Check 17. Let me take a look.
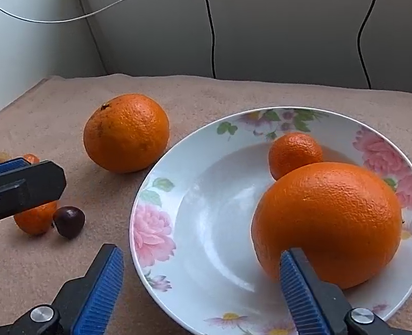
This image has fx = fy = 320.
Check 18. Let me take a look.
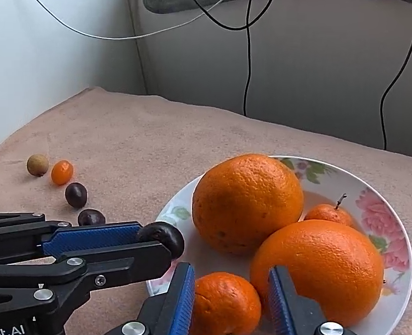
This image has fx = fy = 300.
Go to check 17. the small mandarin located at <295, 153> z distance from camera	0.188 meters
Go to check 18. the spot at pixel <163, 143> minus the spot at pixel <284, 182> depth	0.169 meters
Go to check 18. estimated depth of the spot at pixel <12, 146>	0.408 meters
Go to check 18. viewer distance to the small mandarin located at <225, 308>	0.128 meters
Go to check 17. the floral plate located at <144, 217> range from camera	0.192 meters
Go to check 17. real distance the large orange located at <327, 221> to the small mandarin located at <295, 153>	0.070 meters
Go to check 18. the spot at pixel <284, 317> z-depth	0.082 meters
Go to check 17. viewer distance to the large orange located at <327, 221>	0.125 meters
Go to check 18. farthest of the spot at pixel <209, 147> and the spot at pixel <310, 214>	the spot at pixel <209, 147>
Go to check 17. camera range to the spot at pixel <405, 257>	0.137 meters
